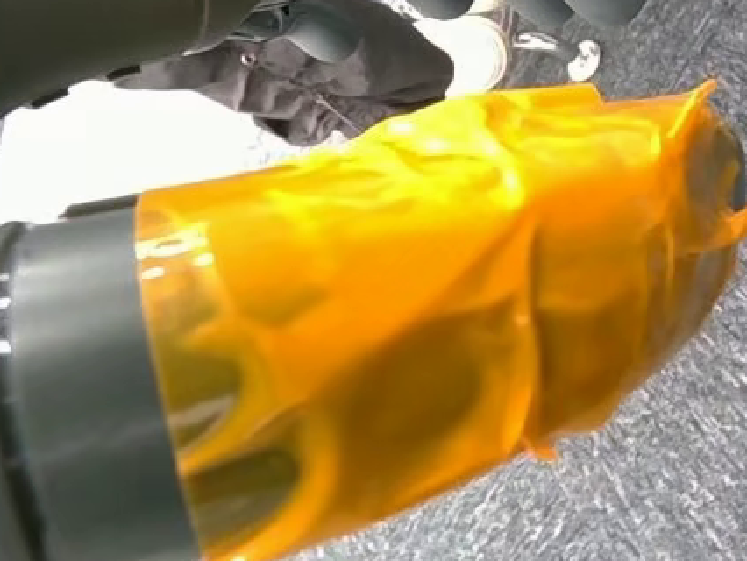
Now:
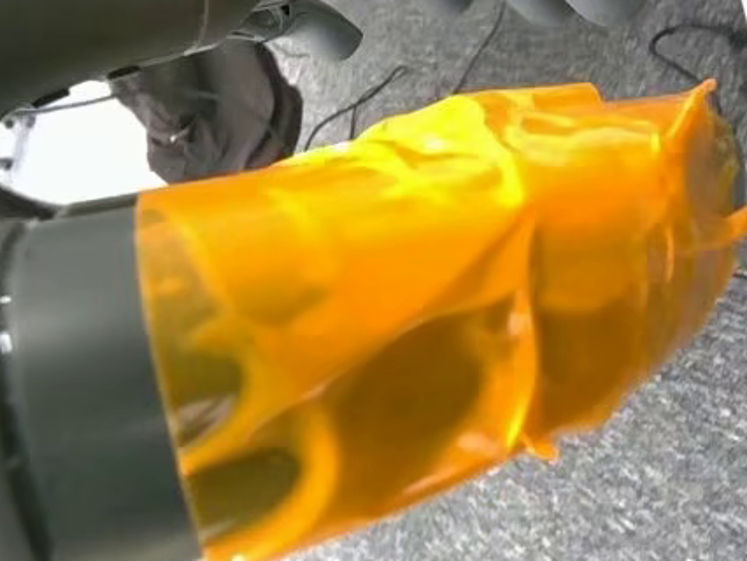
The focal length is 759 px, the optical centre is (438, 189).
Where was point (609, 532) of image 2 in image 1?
[722, 383]
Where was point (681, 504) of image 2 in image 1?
out of view
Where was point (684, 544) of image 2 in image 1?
out of view
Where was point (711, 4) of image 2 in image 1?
out of view
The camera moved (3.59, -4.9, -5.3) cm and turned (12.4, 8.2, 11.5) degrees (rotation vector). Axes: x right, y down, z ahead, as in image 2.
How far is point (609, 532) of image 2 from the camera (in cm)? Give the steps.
In image 1: (722, 383)
Lens distortion: small
Corrected for the turn = (722, 383) rotated by (-12.4, -8.2, -11.5) degrees = (670, 502)
Shift in x = 670 - 609 = 61 px
Pixels from centre = 670 - 438 = 232 px
Depth = (focal length * move right - pixels from centre * move ahead) / shift = (759 * 3.59 - 232 * (-5.3)) / 61 = (2724.81 - (-1229.6)) / 61 = 3954.41 / 61 = 64.8 cm
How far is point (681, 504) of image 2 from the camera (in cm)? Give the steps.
In image 1: out of view, so can't triangulate
Depth: about 60.3 cm
